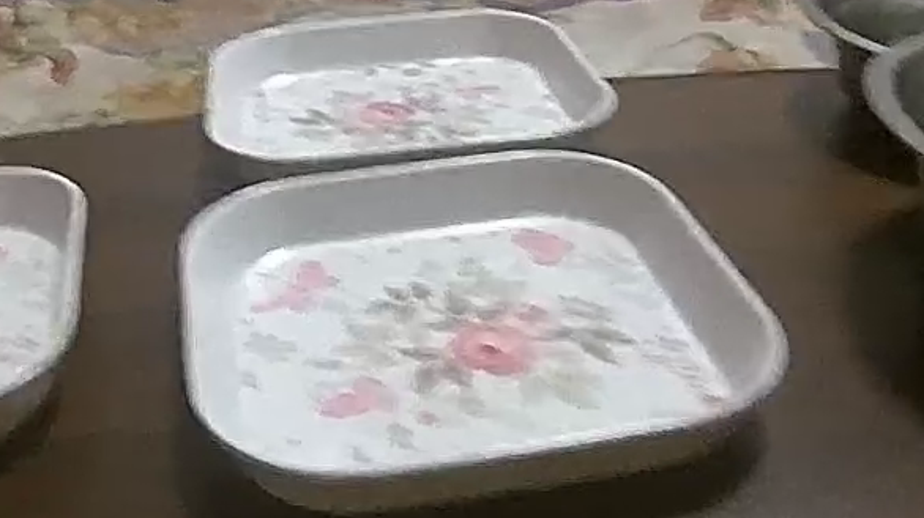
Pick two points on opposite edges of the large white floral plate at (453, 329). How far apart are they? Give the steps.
True size ≈ 14.8 cm
Opposite edges: (185, 362), (756, 292)
Size in pixels = √((756 − 185)² + (362 − 292)²) = 575 px
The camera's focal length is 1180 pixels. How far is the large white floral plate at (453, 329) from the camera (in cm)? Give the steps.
Depth = focal length × true size / size in pixels = 1180 × 14.8 / 575 = 30.4 cm
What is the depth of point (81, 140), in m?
0.480
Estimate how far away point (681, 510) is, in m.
0.260
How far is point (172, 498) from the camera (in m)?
0.278
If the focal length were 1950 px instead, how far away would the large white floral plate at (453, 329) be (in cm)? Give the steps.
Depth = focal length × true size / size in pixels = 1950 × 14.8 / 575 = 50.2 cm
